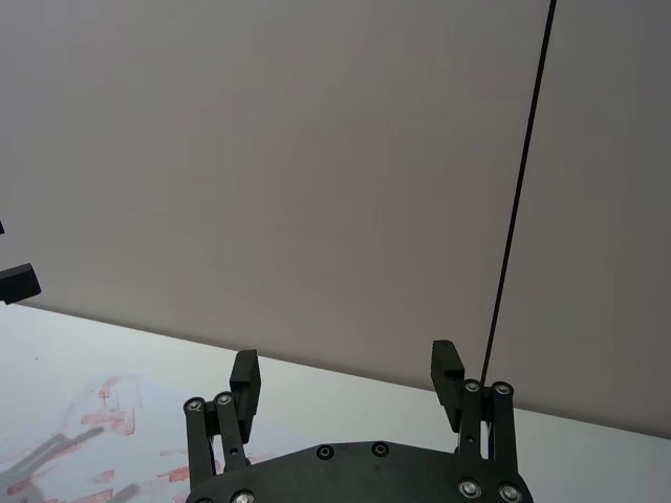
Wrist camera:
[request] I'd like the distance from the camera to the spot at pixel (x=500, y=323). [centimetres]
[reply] It's 39 centimetres away.
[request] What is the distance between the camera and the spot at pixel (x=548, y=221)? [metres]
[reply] It's 0.35 metres away.
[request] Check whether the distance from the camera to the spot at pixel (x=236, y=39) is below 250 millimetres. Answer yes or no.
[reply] No
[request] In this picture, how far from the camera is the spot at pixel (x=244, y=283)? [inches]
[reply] Somewhere near 19 inches.
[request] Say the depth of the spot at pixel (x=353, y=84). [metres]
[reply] Roughly 0.36 metres.
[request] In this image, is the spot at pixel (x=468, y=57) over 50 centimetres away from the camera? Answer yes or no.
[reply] No
